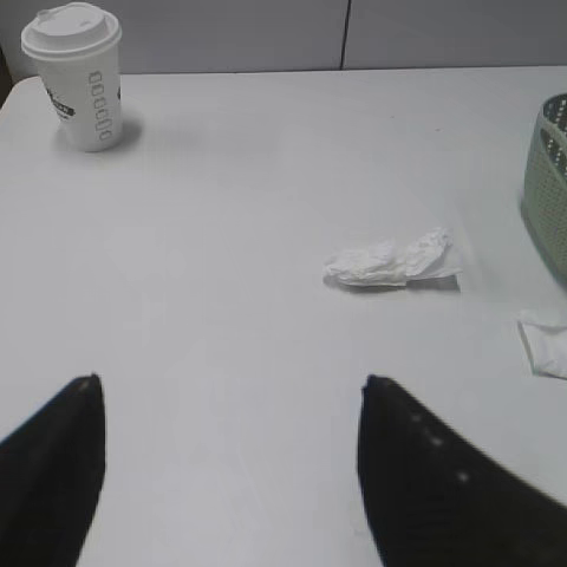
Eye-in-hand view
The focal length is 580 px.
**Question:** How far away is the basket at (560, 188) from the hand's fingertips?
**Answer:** 15.7 inches

